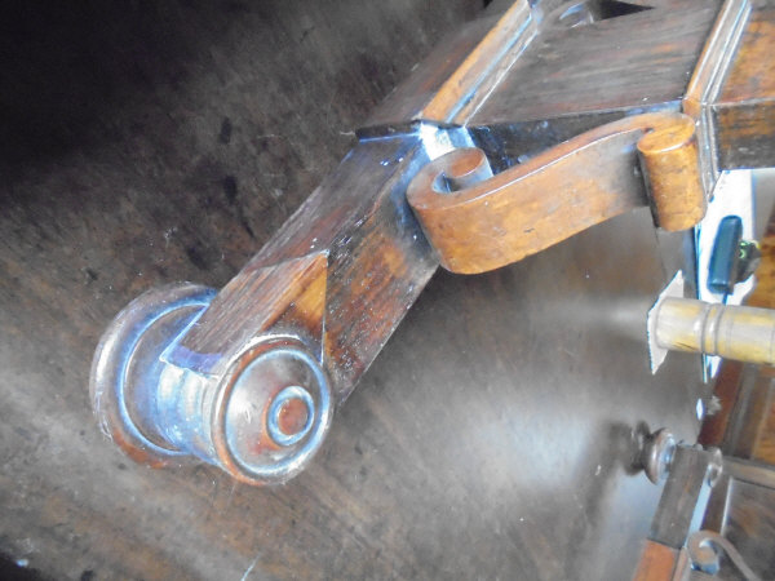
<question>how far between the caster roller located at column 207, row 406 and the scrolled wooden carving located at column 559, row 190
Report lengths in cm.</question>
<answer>16.4 centimeters</answer>
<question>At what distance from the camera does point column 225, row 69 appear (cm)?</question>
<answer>Maybe 46.0 centimeters.</answer>
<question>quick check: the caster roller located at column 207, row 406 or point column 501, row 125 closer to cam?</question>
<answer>The closer one is the caster roller located at column 207, row 406.</answer>
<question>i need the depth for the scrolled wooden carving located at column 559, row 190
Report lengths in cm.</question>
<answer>The scrolled wooden carving located at column 559, row 190 sits about 34.2 centimeters away.</answer>
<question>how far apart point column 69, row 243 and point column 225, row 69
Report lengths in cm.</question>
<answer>I get 13.5 centimeters.</answer>
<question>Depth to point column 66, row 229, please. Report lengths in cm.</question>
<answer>Close to 38.7 centimeters.</answer>
